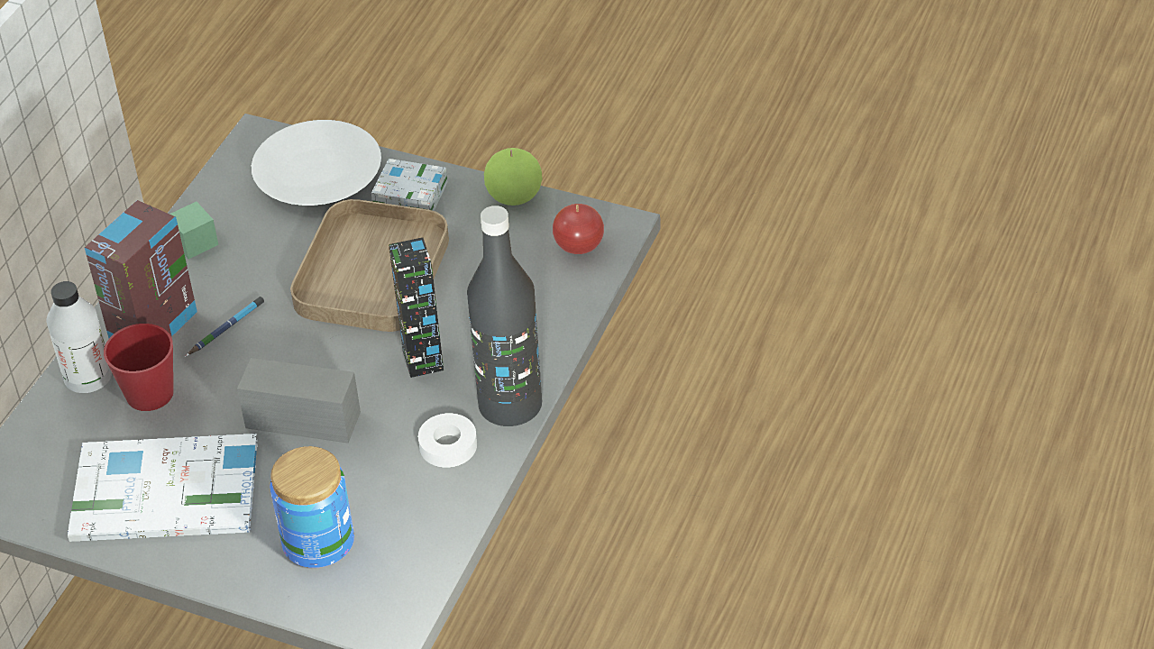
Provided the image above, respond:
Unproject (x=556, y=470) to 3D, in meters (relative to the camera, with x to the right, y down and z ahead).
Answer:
(-0.032, 0.228, 3.431)

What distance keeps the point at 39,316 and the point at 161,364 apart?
0.549 m

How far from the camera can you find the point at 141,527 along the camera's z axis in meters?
2.467

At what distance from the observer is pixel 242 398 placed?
254.6 cm

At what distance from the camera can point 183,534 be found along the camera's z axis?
8.102 feet

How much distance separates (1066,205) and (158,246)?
5.977 feet

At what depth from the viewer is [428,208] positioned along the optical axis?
282.1 centimetres

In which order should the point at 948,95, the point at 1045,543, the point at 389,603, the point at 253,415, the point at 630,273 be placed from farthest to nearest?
the point at 948,95 → the point at 1045,543 → the point at 630,273 → the point at 253,415 → the point at 389,603

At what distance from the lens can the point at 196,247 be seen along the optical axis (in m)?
2.788

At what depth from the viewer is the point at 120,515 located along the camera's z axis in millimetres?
2481

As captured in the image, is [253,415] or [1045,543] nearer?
[253,415]

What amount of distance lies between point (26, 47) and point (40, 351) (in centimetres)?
45.6

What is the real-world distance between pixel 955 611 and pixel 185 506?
4.105ft

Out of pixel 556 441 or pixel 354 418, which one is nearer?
pixel 354 418

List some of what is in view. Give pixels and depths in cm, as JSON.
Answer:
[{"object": "block", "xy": [299, 400], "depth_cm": 252.5}, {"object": "pencil", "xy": [226, 325], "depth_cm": 269.5}]

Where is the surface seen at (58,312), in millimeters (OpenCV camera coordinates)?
(-605, -14, 2557)

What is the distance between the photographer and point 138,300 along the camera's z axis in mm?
2606

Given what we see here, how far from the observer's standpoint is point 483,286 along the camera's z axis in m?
2.432
